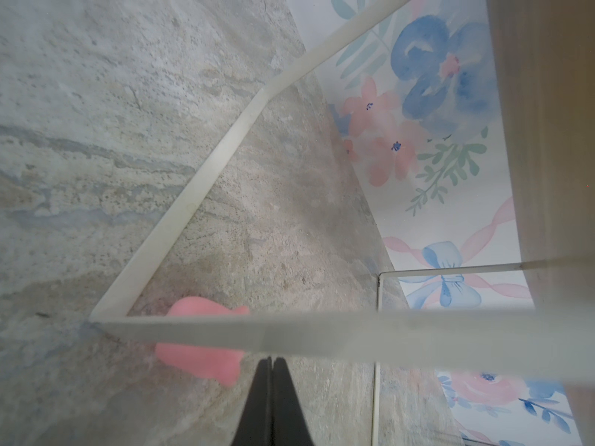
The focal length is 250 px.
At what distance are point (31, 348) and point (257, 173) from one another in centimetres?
15.4

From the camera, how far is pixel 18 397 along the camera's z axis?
0.227 ft

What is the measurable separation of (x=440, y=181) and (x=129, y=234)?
0.406m

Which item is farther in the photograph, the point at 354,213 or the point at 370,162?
the point at 370,162

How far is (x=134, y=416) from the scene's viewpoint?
9.4cm

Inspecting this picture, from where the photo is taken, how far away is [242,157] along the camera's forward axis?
18.3 centimetres

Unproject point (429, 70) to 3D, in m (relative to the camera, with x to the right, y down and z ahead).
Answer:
(0.160, -0.176, 0.331)

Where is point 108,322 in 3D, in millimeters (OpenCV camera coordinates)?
(-75, 37, 90)

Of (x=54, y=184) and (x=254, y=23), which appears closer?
(x=54, y=184)

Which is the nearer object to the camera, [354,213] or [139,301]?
[139,301]

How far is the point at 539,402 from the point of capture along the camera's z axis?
1.755 ft

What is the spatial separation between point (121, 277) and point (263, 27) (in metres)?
0.258

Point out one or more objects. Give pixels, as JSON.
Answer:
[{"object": "pig", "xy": [198, 359]}]

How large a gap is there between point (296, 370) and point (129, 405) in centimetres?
11.6

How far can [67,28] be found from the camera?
0.103m

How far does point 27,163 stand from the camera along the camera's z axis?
0.083 meters

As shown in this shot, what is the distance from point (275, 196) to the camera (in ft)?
0.678

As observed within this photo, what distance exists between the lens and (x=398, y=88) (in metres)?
0.350
